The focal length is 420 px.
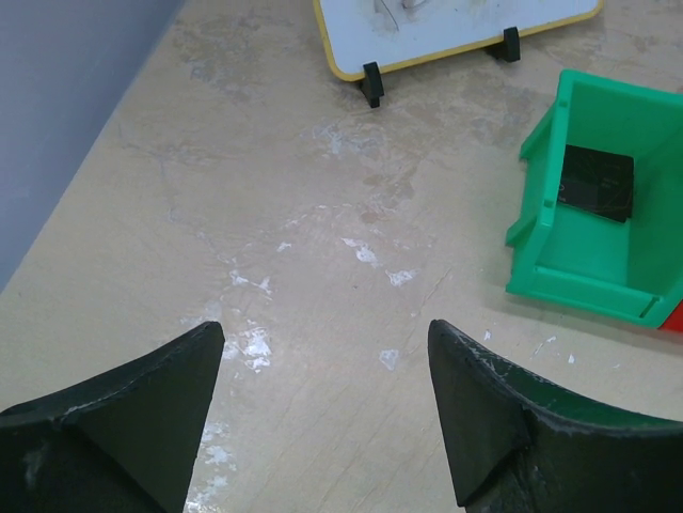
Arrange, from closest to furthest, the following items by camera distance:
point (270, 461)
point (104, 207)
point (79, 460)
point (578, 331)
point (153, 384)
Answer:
point (79, 460)
point (153, 384)
point (270, 461)
point (578, 331)
point (104, 207)

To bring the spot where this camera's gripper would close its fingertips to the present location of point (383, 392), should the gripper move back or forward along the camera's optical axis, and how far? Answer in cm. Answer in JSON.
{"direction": "forward", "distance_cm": 18.6}

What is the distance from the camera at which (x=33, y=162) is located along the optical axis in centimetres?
38.9

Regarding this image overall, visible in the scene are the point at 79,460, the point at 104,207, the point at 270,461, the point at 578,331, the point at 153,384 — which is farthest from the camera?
the point at 104,207

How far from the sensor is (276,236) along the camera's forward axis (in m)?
0.374

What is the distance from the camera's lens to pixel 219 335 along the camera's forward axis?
5.62 inches

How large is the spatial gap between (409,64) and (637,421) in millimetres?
399

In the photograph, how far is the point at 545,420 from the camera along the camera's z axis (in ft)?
0.211

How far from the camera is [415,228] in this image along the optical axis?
1.235ft

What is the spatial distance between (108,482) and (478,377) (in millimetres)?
78

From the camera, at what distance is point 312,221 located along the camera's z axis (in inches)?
14.90

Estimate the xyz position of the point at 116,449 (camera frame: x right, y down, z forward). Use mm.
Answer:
(-43, 36, 77)

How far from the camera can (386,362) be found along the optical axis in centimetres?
34.1

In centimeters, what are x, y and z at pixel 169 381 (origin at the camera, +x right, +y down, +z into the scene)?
(-4.3, 2.9, 10.1)

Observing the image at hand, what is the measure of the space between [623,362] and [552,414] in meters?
0.342

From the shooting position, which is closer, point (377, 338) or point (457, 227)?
point (377, 338)

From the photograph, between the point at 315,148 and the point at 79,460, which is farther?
the point at 315,148

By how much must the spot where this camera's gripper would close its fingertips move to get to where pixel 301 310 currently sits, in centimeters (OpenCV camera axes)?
(-3.0, 1.8, 20.6)

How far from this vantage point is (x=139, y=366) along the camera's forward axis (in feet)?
0.320

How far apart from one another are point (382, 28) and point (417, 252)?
21.1 centimetres

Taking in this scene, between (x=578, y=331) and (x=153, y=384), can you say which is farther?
(x=578, y=331)

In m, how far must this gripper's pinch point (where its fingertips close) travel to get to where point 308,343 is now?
0.204

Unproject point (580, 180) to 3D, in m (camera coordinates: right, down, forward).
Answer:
(0.216, -0.074, 0.381)

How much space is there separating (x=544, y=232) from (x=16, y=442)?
12.08 inches

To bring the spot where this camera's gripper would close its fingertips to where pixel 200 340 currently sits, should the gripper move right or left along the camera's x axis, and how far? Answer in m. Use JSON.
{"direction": "left", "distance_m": 0.035}

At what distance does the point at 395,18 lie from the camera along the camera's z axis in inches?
15.07

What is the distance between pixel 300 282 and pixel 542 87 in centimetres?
31.8
